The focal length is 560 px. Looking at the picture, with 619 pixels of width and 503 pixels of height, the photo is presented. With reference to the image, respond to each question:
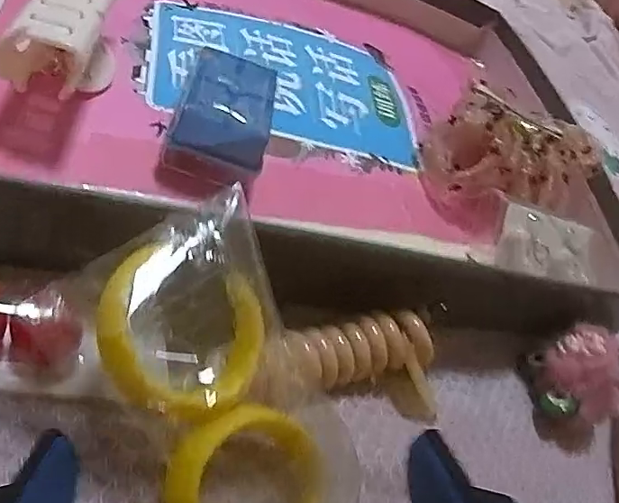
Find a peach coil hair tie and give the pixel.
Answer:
[357, 346]

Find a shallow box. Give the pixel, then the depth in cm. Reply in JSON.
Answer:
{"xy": [147, 215], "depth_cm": 12.0}

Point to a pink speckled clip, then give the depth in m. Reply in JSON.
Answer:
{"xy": [501, 148], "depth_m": 0.223}

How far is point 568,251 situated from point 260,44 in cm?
16.1

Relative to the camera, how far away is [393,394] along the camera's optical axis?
162mm

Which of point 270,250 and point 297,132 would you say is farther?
point 297,132

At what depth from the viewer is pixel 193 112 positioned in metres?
0.161

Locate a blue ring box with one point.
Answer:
[222,112]

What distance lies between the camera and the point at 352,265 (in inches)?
5.77

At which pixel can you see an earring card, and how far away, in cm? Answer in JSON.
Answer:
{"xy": [546, 245], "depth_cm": 20.6}

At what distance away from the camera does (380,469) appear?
14.2 centimetres

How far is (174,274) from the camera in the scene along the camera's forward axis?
108 mm

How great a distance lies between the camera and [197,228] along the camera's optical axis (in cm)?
11.2

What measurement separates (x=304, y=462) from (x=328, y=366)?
1.22 inches

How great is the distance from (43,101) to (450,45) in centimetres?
27.2

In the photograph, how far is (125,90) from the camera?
0.622ft

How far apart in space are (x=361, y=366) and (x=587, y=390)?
93mm

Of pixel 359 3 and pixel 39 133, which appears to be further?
pixel 359 3

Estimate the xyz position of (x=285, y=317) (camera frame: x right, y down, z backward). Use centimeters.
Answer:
(-0.7, 1.9, -15.7)

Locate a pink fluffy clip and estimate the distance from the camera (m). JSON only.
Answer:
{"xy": [578, 373], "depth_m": 0.180}

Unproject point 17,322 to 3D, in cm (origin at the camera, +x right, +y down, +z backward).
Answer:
(-6.3, 1.4, -10.7)

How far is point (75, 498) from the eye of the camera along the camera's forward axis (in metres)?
0.101

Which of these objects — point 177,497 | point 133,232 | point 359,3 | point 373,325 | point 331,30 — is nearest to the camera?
point 177,497
